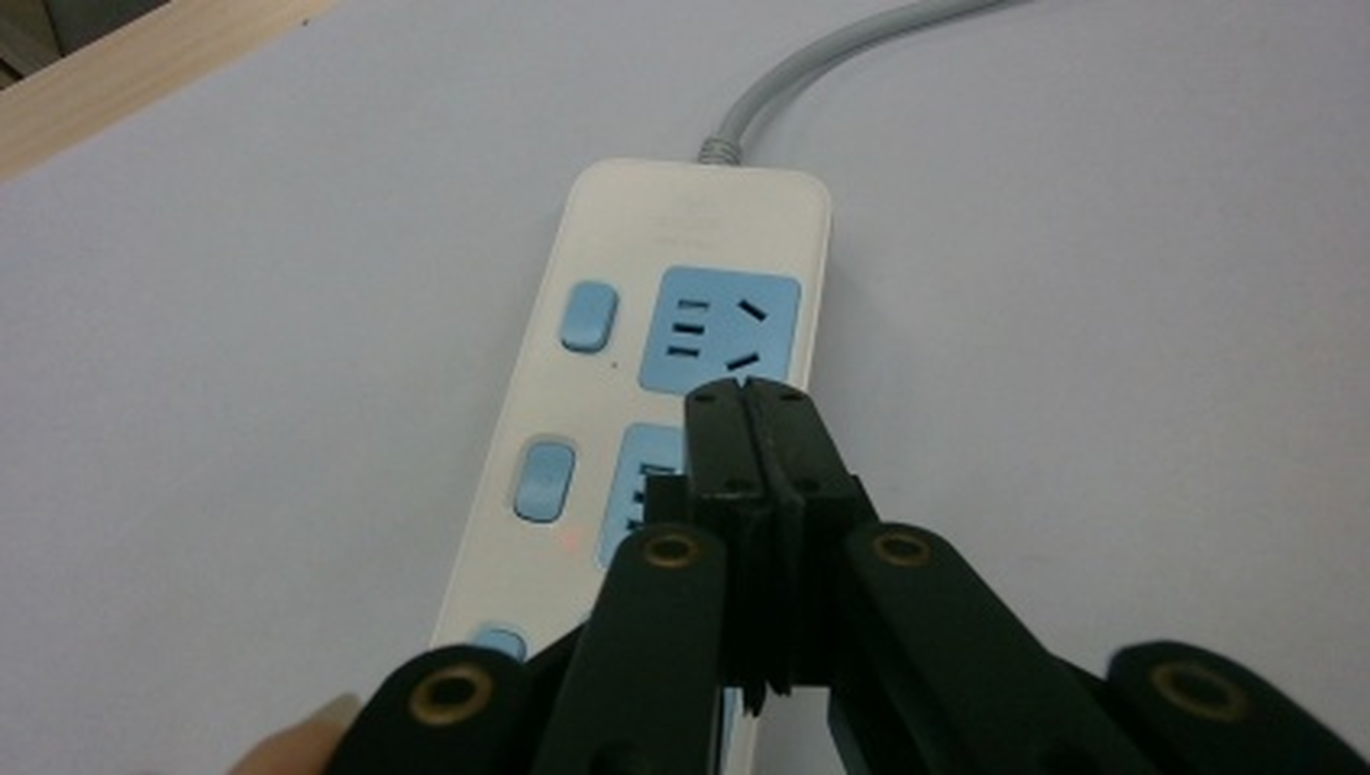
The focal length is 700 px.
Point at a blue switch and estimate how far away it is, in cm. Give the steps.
Position in the image: (547, 479)
Endpoints: (534, 522), (554, 440)
Size in the image = √((554 − 534)² + (522 − 440)²) = 84 px
Physical size ≈ 1.9 cm
Depth = focal length × physical size ÷ size in the image = 700 × 1.9 ÷ 84 = 15.8 cm
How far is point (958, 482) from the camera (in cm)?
17.5
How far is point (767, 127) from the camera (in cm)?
22.7
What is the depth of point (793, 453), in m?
0.088
